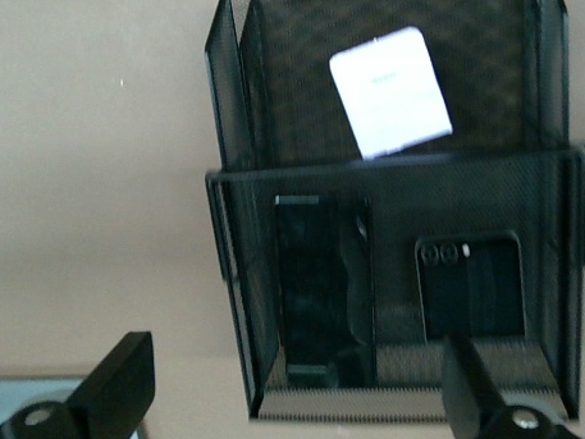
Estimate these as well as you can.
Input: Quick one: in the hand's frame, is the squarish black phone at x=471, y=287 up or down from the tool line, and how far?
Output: It's 0.046 metres down in the gripper's frame.
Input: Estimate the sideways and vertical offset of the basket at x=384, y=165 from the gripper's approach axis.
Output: It's 0.045 metres to the right and 0.041 metres up.
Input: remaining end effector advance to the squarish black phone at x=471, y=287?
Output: Roughly 0.179 metres.
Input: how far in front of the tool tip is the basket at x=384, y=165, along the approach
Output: Approx. 0.172 metres.
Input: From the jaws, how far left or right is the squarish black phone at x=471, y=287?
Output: Estimate: 0.108 metres to the right.
